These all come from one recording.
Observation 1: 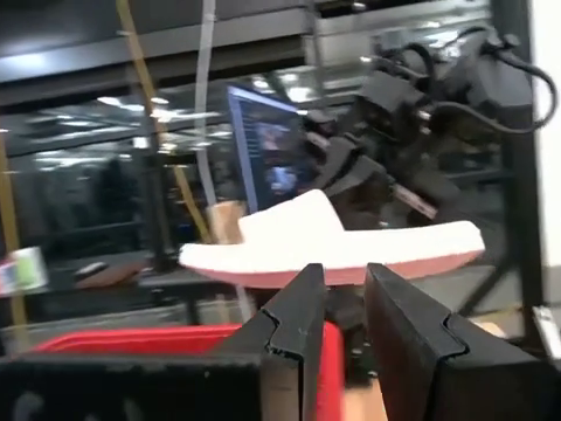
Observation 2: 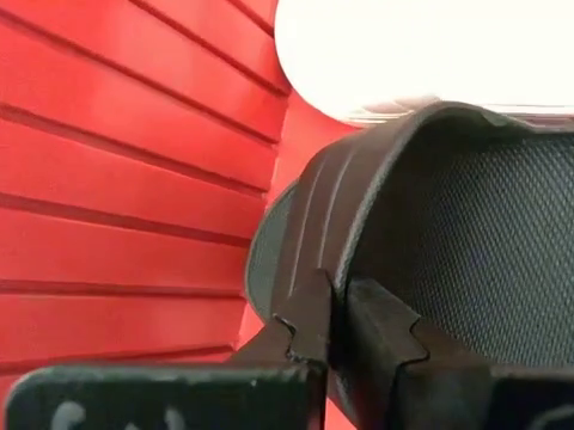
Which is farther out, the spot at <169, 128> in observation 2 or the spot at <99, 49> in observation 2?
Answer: the spot at <169, 128> in observation 2
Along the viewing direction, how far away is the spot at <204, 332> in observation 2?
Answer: ~0.22 m
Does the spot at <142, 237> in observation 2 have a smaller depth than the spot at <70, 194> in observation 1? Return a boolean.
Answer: true
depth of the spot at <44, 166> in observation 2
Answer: ~0.15 m
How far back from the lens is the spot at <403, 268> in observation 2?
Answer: ~0.16 m
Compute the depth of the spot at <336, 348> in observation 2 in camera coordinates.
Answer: ~0.09 m
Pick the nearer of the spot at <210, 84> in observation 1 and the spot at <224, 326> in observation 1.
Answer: the spot at <224, 326> in observation 1
